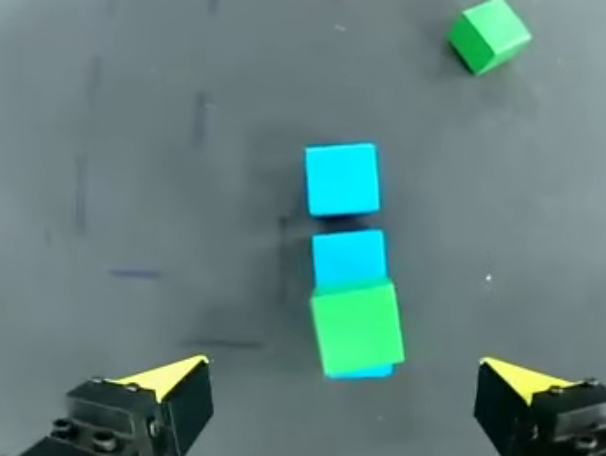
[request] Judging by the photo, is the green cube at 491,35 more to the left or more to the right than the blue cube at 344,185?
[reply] right
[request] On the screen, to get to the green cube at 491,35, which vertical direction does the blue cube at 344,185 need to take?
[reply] up
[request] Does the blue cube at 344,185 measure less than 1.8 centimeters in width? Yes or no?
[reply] no
